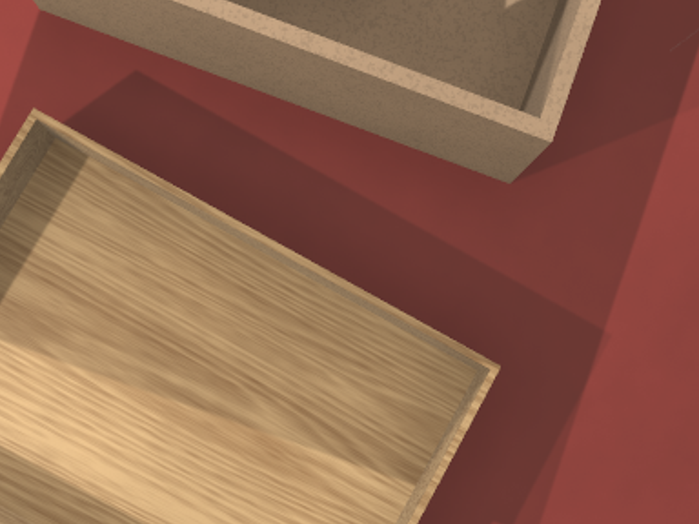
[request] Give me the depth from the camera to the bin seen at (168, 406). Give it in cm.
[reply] It's about 67.0 cm away.
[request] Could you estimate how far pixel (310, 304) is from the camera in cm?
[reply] 67.7 cm, roughly.
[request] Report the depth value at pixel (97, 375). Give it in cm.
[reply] Depth: 67.0 cm.
